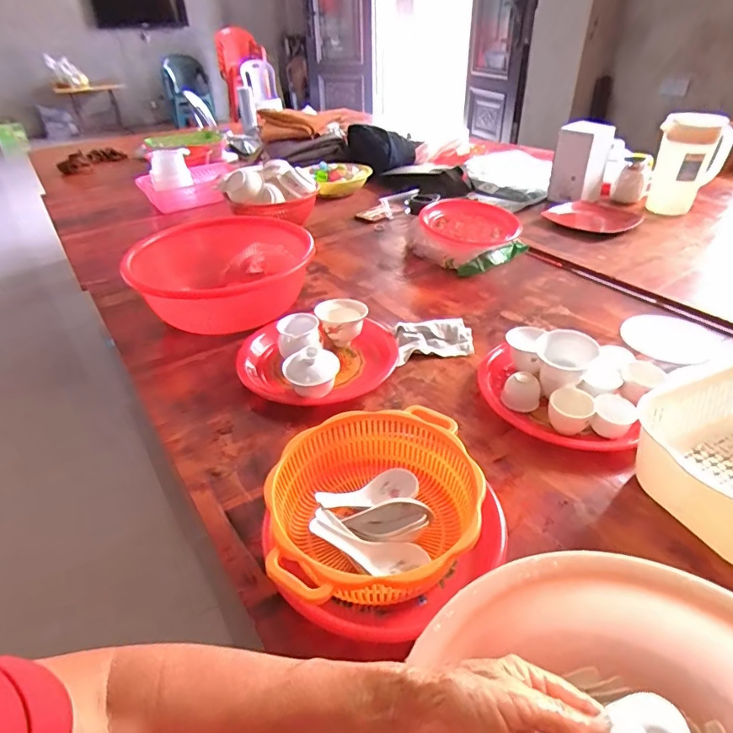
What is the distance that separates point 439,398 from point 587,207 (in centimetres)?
96.0

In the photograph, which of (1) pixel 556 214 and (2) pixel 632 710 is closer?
(2) pixel 632 710

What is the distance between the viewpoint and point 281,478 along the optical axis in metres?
0.525

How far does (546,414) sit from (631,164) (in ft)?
3.591

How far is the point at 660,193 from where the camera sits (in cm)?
131.4

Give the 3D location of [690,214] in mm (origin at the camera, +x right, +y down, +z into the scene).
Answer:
(874, -411, 1305)

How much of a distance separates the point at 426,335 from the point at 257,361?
11.59 inches

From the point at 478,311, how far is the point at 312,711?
77.3cm

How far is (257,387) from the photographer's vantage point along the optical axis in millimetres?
740

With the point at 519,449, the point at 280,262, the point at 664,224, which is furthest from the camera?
the point at 664,224

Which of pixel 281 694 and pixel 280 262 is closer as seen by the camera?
pixel 281 694

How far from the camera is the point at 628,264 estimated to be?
1069mm

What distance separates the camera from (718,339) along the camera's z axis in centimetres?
85.0

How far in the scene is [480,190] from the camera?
1.477 meters

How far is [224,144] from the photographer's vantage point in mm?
2142

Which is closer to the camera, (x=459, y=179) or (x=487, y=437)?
(x=487, y=437)

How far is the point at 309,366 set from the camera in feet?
2.307

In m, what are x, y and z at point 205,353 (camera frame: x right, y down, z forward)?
(-0.286, -0.023, 0.858)

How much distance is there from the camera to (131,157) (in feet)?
7.154

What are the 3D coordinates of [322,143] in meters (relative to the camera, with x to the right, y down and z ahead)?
(-0.155, -0.779, 1.689)

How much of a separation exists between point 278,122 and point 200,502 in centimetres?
149.7

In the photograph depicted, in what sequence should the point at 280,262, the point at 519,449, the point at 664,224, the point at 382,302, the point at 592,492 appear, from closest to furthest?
1. the point at 592,492
2. the point at 519,449
3. the point at 382,302
4. the point at 280,262
5. the point at 664,224

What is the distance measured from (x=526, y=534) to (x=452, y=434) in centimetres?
13.6
